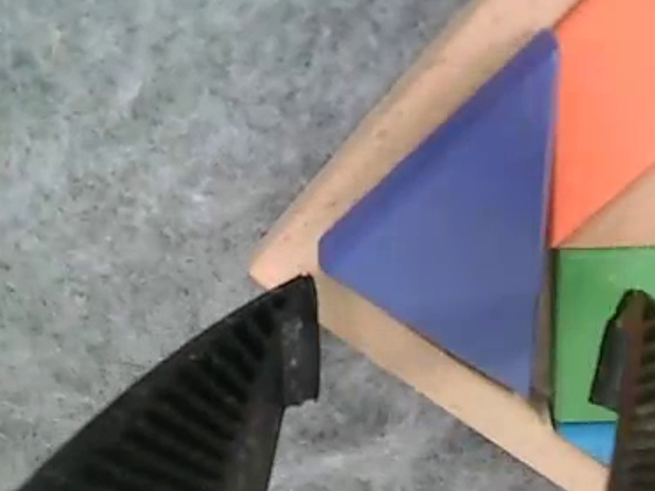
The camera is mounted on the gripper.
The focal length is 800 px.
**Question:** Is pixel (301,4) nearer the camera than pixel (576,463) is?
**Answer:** Yep.

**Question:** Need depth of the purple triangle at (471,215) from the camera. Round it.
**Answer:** Close to 12 cm.

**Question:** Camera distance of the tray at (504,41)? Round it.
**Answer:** 12 cm.

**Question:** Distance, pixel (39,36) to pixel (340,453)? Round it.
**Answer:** The distance is about 11 cm.

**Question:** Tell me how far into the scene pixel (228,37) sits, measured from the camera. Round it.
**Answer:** Depth: 13 cm.

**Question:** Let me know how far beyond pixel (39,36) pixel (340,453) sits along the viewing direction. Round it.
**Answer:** 5 cm more distance.

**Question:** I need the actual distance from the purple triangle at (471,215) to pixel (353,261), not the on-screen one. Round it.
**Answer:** 2 cm

